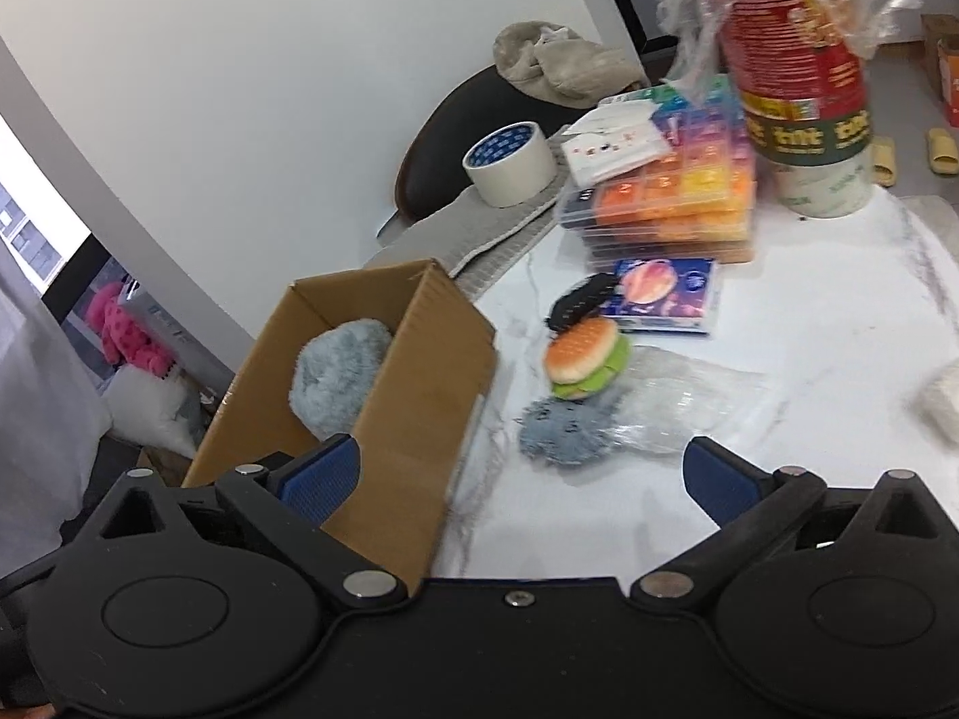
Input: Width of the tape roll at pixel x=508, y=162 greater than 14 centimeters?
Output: no
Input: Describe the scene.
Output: A black gripper with two blue-padded fingers is over a white marbled table. On the table are a cardboard box, a toy burger, fuzzy grey-blue items, a clear plastic bag and stacked cases with colourful contents. A dark chair with fabric on it stands by a white wall behind.
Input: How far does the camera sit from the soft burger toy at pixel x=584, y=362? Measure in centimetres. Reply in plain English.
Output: Estimated at 29 centimeters.
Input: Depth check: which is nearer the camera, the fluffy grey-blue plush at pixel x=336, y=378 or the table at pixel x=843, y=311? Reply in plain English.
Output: the table
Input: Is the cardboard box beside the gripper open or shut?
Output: The cardboard box is open.
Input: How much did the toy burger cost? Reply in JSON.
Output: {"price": null, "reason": "The photo does not show what the toy burger cost."}
